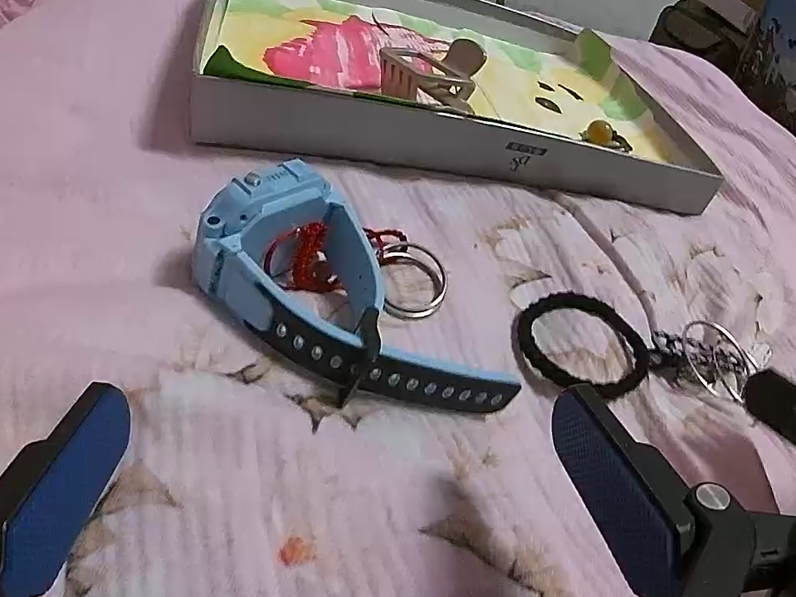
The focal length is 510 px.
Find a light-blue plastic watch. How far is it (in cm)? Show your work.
Pixel: (259, 206)
Opposite edges: (222, 190), (428, 407)
Apparent size = sqrt((428 - 222)**2 + (407 - 190)**2) = 299 px
Actual size ~ 8.7 cm
Distance = focal length * actual size / apparent size = 510 * 8.7 / 299 = 14.8 cm
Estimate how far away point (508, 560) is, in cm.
9.8
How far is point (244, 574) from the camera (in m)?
0.09
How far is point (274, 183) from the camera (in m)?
0.16
